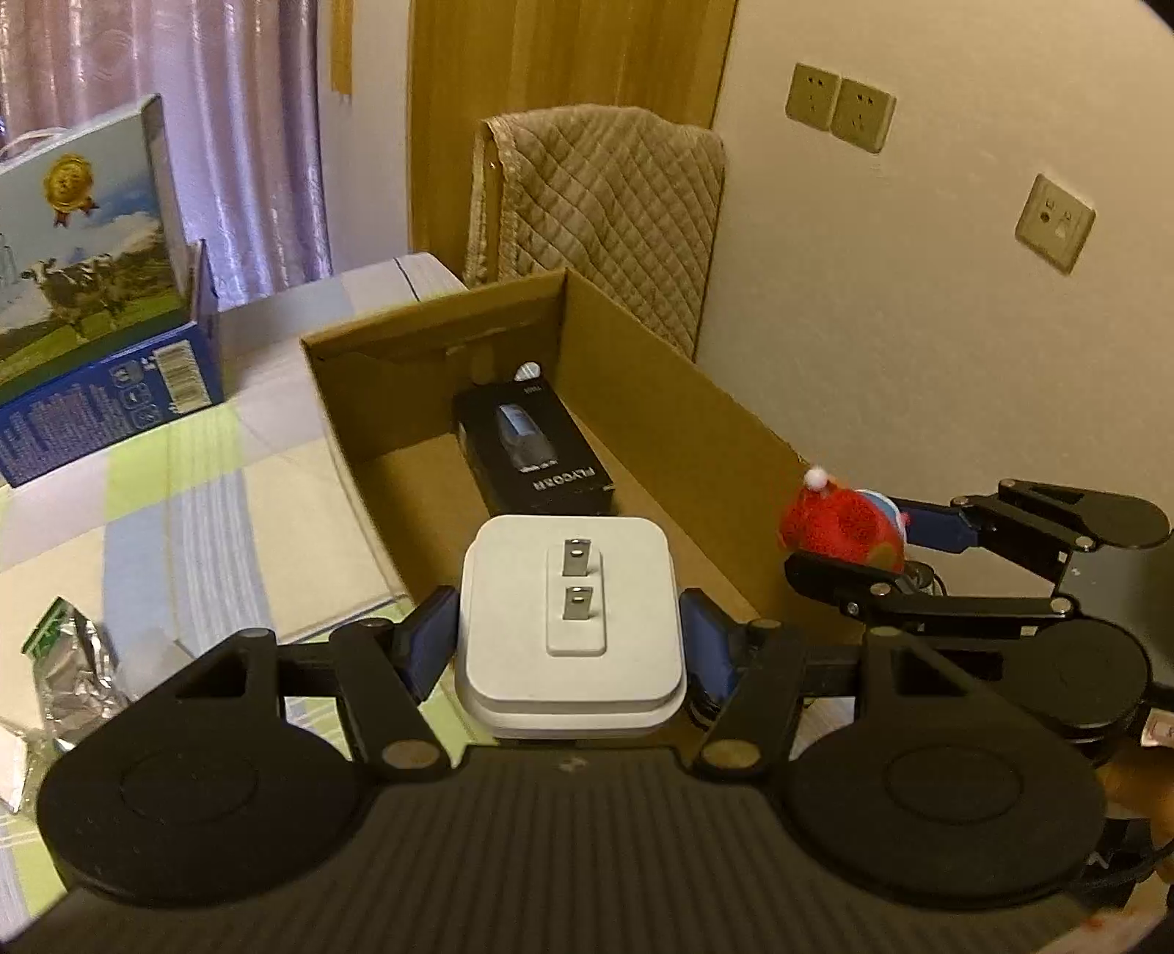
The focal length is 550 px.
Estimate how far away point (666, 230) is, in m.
0.787
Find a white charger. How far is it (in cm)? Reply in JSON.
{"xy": [569, 647], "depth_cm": 12.3}
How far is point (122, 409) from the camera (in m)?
0.379
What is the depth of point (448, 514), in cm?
39.5
